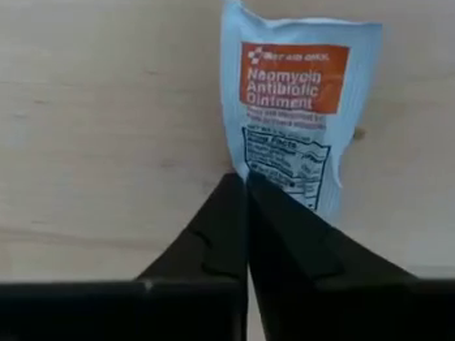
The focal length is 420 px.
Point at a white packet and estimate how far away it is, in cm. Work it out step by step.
Position in the image: (297, 63)
Endpoints: (222, 99), (357, 121)
Size in the image = √((357 - 222)² + (121 - 99)²) = 137 px
Physical size ≈ 3.2 cm
Distance = focal length · physical size / size in the image = 420 · 3.2 / 137 = 9.8 cm
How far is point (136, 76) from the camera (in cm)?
9.9
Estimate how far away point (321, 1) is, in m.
0.09
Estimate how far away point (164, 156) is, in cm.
10.5
